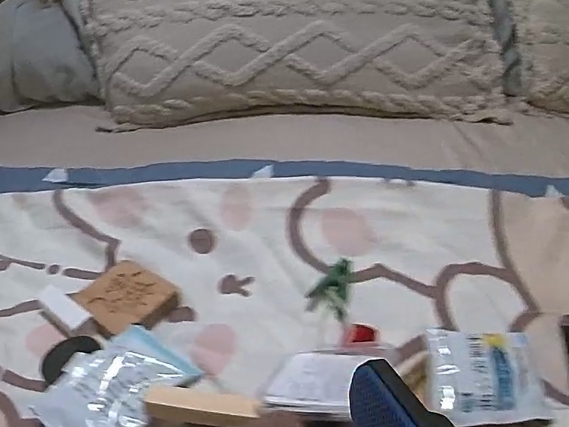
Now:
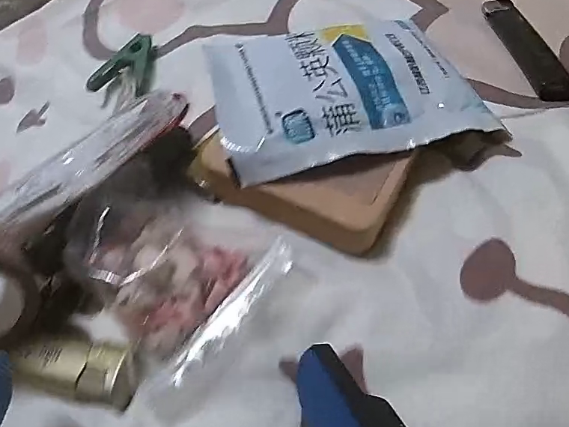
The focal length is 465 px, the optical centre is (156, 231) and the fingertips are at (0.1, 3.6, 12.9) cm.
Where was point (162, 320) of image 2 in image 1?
out of view
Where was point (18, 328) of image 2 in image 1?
out of view
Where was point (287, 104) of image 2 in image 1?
[464, 388]
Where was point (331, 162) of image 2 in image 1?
[476, 425]
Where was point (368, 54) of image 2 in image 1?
[505, 362]
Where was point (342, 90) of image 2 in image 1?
[489, 385]
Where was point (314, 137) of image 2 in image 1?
[472, 410]
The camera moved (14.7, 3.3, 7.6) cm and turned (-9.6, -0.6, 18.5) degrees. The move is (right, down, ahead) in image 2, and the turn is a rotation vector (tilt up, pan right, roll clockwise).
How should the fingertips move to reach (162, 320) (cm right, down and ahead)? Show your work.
Same point in image 1: out of view, so can't triangulate
Depth ≈ 12.7 cm
Right of the camera = (x − centre x) × depth / focal length = (162 − 156) × 12.7 / 465 = 0.2 cm
Down from the camera = (y − centre y) × depth / focal length = (320 − 231) × 12.7 / 465 = 2.4 cm
From the fingertips = (right, down, depth) − fingertips = (0.2, 2.4, 12.7) − (0.1, 3.6, 12.9) = (0.1, -1.2, -0.2) cm
Would closing now pinch that exact spot? maybe
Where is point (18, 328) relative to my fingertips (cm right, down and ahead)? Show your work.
Same point in image 1: out of view, so can't triangulate
Depth ≈ 14.6 cm
Right of the camera ≈ -4.6 cm
Down from the camera ≈ 3.2 cm
From the fingertips = (right, down, depth) − fingertips = (-4.6, 3.2, 14.6) − (0.1, 3.6, 12.9) = (-4.7, -0.4, 1.7) cm
Would closing now pinch that exact spot? no
